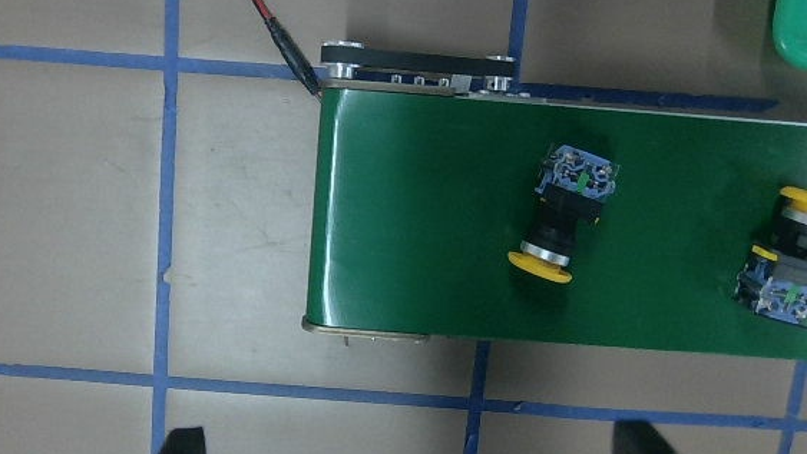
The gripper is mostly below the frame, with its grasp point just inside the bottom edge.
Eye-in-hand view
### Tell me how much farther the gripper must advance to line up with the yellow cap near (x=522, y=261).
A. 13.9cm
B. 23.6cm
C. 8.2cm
B

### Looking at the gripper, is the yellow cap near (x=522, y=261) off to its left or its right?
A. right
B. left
A

